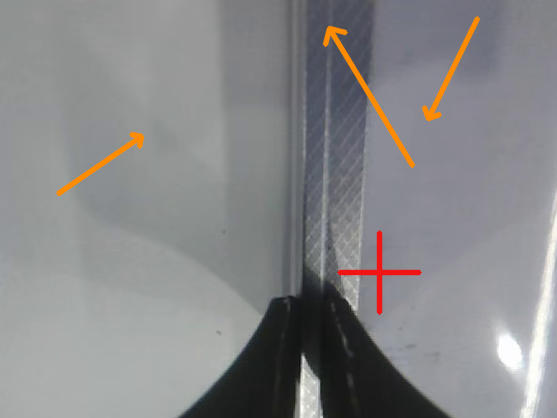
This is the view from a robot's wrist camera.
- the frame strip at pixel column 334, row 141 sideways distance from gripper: 5 mm to the right
